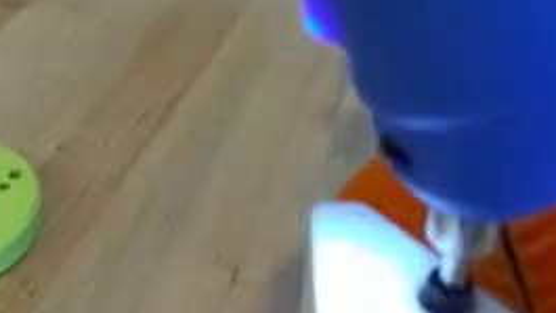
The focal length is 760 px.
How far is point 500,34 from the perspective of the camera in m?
0.10

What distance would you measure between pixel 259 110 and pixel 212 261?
0.406ft

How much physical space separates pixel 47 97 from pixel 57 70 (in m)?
0.03

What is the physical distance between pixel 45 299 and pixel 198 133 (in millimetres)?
136

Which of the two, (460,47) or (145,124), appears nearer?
(460,47)

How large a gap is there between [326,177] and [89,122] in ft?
0.45

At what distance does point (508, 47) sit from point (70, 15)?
1.500 ft

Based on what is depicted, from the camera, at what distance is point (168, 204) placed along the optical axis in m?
0.39

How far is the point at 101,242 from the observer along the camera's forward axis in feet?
1.21

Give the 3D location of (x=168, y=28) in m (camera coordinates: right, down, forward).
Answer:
(-0.075, -0.088, 0.517)

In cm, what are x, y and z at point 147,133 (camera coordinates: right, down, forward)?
(-7.4, -1.3, 43.3)

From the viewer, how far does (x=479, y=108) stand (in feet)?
0.36

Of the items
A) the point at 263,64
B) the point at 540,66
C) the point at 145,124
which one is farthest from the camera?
the point at 263,64

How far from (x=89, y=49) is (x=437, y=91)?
41.0 centimetres

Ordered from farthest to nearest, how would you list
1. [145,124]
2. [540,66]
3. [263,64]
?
[263,64] → [145,124] → [540,66]

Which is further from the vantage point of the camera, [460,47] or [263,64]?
[263,64]

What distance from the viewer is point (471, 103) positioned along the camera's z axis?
11.0cm

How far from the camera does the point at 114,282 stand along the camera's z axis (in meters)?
0.35

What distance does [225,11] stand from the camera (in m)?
0.54

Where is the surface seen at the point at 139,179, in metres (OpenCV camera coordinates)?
(-0.073, 0.012, 0.404)

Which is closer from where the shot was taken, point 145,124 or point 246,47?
point 145,124

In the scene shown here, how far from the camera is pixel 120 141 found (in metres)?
0.42

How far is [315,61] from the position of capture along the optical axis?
0.51 m
